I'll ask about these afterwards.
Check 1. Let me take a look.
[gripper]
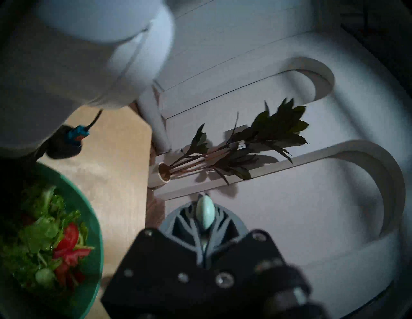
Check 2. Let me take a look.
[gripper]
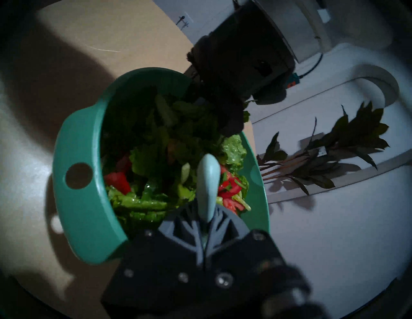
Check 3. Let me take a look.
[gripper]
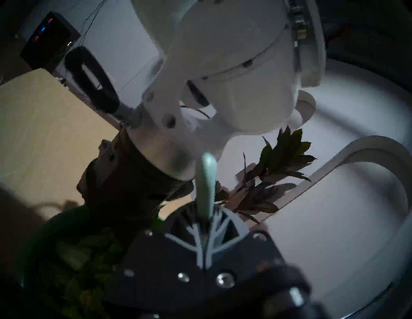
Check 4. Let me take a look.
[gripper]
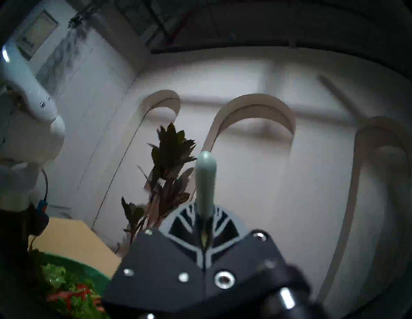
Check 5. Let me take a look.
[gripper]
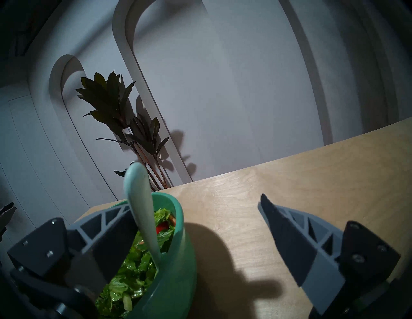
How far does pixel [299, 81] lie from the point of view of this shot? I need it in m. 1.01
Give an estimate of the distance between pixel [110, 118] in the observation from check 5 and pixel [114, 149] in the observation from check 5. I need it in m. 0.75
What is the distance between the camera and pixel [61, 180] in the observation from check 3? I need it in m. 0.21
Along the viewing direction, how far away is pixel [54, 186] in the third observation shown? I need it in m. 0.19
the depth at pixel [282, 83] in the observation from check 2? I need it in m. 0.16
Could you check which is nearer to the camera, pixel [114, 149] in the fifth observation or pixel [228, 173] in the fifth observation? pixel [228, 173] in the fifth observation
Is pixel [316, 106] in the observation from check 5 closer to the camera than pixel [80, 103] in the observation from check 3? nope
